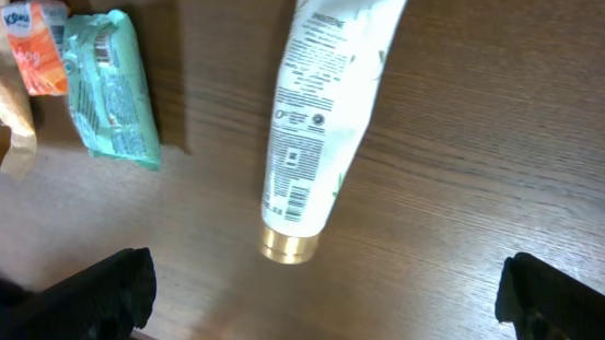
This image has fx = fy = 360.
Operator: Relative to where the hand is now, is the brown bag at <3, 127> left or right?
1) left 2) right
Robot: 1)
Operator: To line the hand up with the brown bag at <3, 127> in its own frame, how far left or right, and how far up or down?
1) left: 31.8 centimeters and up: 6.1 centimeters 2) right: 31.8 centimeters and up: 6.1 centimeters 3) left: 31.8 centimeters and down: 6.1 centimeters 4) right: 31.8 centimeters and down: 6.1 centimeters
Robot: 3)
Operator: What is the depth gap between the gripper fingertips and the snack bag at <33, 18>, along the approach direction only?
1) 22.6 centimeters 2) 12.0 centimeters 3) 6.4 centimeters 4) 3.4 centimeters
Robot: 1)
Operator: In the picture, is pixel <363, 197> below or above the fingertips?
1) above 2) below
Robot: 1)
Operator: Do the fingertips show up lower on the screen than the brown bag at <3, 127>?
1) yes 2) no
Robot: 1)
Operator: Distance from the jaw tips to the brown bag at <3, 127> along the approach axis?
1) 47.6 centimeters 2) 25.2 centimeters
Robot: 2)
